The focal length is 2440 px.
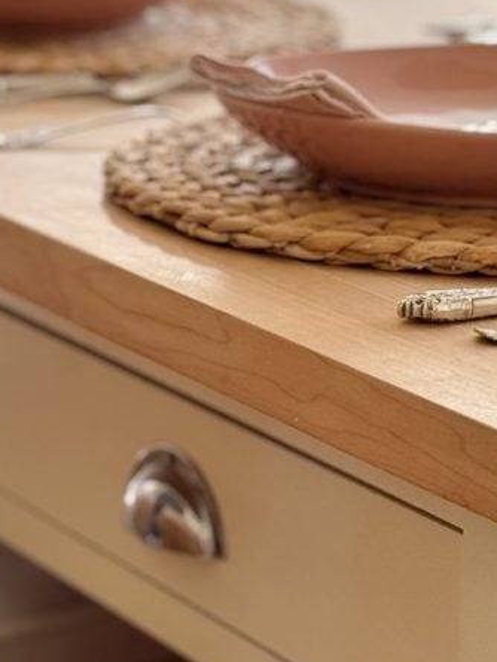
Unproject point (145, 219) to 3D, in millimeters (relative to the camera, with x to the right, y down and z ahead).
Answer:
(-46, -50, 1085)

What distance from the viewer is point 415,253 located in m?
0.98

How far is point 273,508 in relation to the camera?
1.00 metres

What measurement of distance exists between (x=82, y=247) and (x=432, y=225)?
0.15 meters

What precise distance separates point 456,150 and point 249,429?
0.48 feet

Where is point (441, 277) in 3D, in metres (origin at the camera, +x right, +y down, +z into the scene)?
(0.08, -0.02, 0.98)

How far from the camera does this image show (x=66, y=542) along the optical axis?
1.17 meters

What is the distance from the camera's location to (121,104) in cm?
132

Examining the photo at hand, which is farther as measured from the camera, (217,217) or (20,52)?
(20,52)

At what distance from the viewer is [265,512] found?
3.31 ft

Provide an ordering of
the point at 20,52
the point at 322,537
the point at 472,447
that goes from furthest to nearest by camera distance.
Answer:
the point at 20,52
the point at 322,537
the point at 472,447

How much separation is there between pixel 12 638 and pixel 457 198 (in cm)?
40

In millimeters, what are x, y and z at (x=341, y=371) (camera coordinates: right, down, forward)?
(33, 14, 873)

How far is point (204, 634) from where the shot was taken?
3.49ft

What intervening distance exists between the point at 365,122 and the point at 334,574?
19 centimetres

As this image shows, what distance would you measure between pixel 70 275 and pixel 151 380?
0.07 meters

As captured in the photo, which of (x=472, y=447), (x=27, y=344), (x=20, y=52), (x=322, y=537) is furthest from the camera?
(x=20, y=52)

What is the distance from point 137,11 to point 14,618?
37 centimetres

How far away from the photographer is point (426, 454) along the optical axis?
2.74 ft

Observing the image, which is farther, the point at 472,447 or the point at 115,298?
the point at 115,298

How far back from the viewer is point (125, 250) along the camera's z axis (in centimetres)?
103

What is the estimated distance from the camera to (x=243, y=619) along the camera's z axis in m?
1.03

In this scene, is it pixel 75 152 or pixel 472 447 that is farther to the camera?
pixel 75 152
